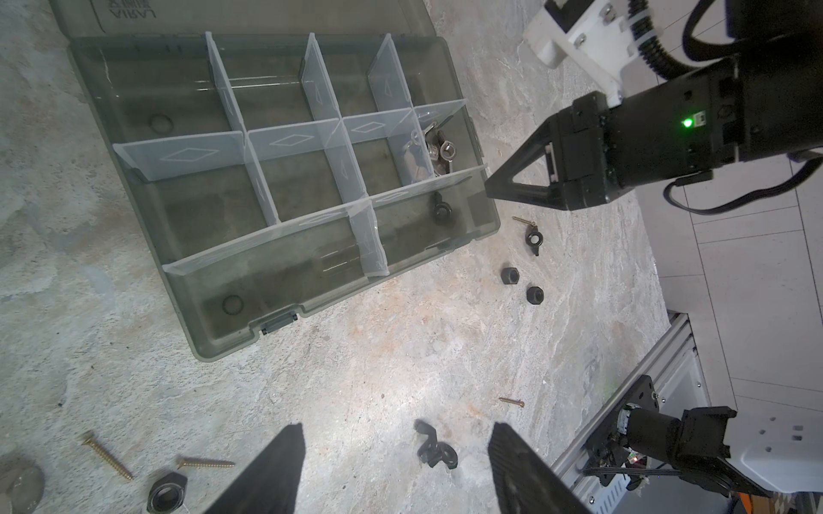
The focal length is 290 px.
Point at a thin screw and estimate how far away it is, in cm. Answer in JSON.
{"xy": [90, 441], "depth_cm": 19.1}
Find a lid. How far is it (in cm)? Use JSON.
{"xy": [87, 18], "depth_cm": 19.3}
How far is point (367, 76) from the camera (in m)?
0.306
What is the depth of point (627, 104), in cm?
18.6
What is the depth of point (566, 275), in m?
0.443
